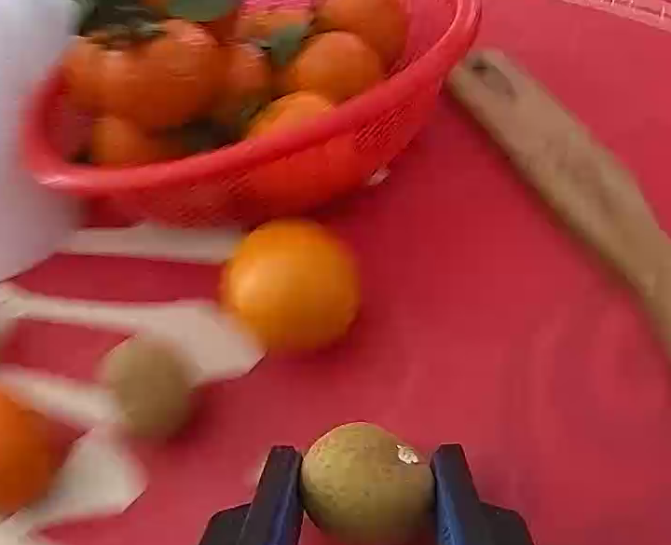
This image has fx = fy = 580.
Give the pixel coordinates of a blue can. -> Can't see any blue can
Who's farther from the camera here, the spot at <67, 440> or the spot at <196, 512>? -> spot at <67, 440>
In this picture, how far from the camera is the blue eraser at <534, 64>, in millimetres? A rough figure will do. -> Not visible
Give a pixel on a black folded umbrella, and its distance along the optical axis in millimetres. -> Not in view
